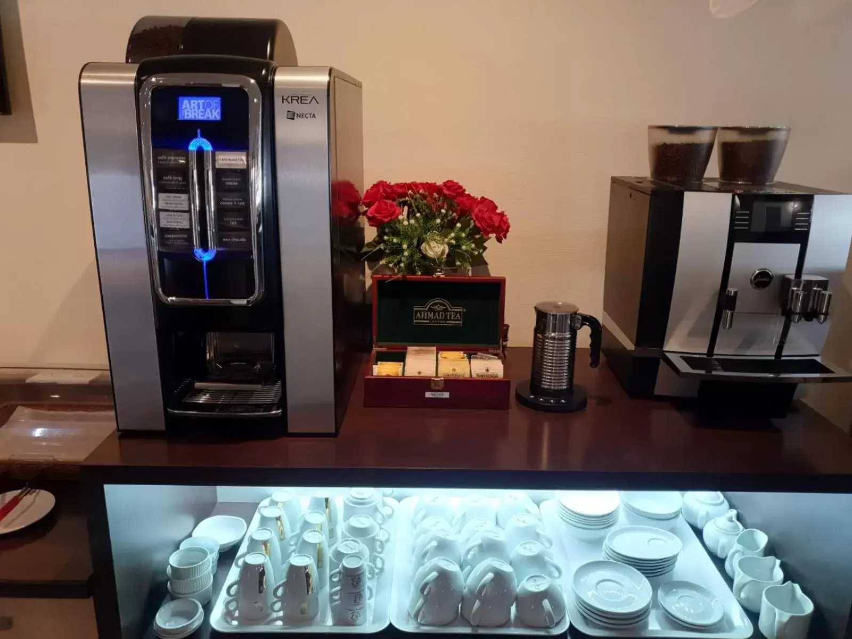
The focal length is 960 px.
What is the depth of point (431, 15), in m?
1.861
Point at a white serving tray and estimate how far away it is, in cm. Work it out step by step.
Location: (325, 606)
Opposite edges: (211, 614), (393, 579)
Apparent size = sqrt((393 - 211)**2 + (614 - 579)**2) = 185 px
Physical size ~ 31.3 cm
Distance = focal length * physical size / apparent size = 960 * 31.3 / 185 = 162.4 cm
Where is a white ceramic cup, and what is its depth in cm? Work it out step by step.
Location: (254, 590)
Opposite edges: (247, 620), (262, 553)
Apparent size = sqrt((262 - 247)**2 + (620 - 553)**2) = 69 px
Physical size ~ 11.4 cm
Distance = focal length * physical size / apparent size = 960 * 11.4 / 69 = 158.6 cm
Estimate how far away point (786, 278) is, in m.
1.579
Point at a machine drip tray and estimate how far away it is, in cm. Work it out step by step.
Location: (228, 400)
Opposite edges: (169, 409), (280, 399)
Apparent size = sqrt((280 - 169)**2 + (409 - 399)**2) = 111 px
Physical size ~ 18.3 cm
Distance = focal length * physical size / apparent size = 960 * 18.3 / 111 = 158.3 cm
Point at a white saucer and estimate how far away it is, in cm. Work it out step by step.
Location: (643, 543)
Opposite edges: (606, 539), (682, 547)
Apparent size = sqrt((682 - 606)**2 + (547 - 539)**2) = 76 px
Physical size ~ 14.0 cm
Distance = focal length * physical size / apparent size = 960 * 14.0 / 76 = 176.8 cm
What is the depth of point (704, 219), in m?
1.573
